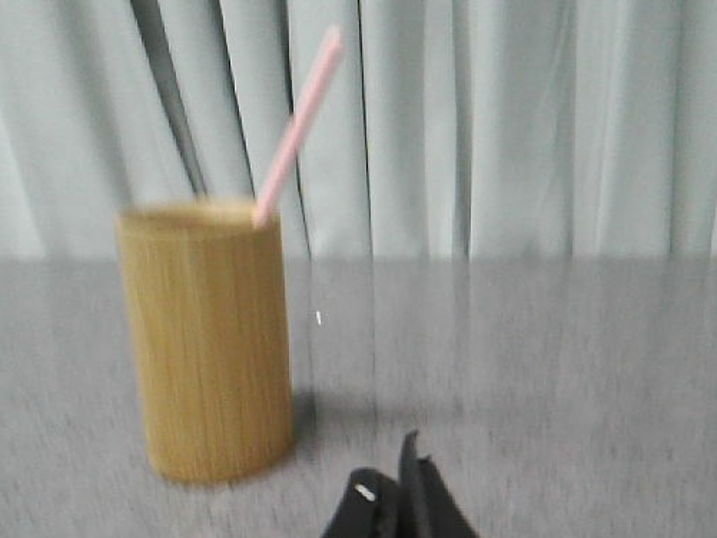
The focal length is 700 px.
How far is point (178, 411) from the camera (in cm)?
35.3
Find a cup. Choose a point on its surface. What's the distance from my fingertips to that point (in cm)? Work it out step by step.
Where the fingertips would meet: pixel (400, 520), depth: about 11.7 cm
Cup: pixel (203, 271), depth: about 32.9 cm
Ahead = object depth - fingertip depth = 32.9 - 11.7 = 21.2 cm
Right of the fingertips: about -8.6 cm
Down from the fingertips: about -5.8 cm
Straight-line distance = sqrt(ahead^2 + right^2 + down^2) = sqrt(21.2^2 + (-8.6)^2 + (-5.8)^2) = 23.6 cm
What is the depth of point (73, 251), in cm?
82.6
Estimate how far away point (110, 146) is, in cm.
77.8
